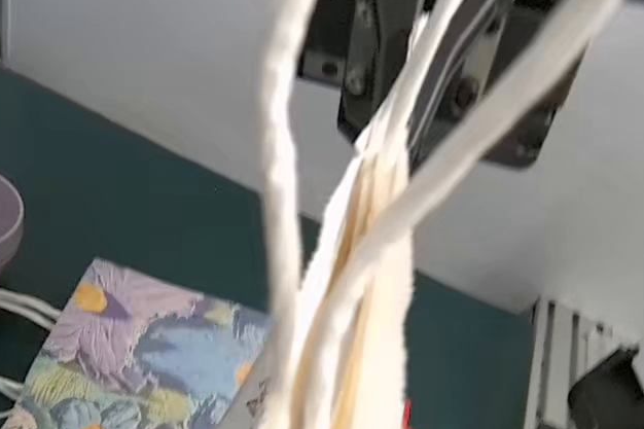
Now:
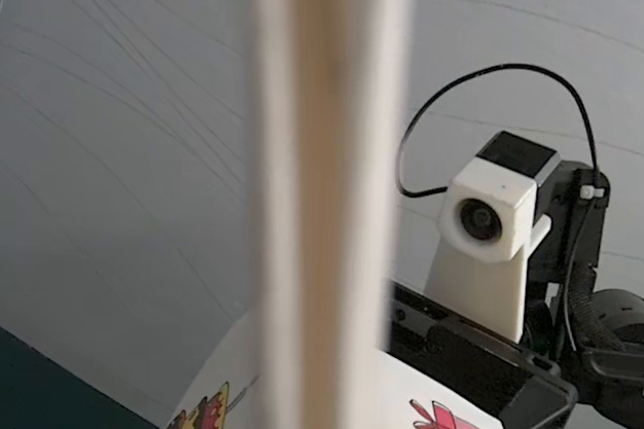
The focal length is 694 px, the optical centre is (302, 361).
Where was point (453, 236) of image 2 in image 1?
moved
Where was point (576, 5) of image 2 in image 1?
out of view
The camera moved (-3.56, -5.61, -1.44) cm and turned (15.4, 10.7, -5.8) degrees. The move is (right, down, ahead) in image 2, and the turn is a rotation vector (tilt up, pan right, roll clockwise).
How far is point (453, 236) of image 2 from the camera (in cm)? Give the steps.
Match in image 1: it moved, so can't triangulate
Depth by eye ≈ 31.5 cm
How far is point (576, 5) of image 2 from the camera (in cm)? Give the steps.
Match in image 1: out of view, so can't triangulate
Depth by eye ≈ 63.9 cm
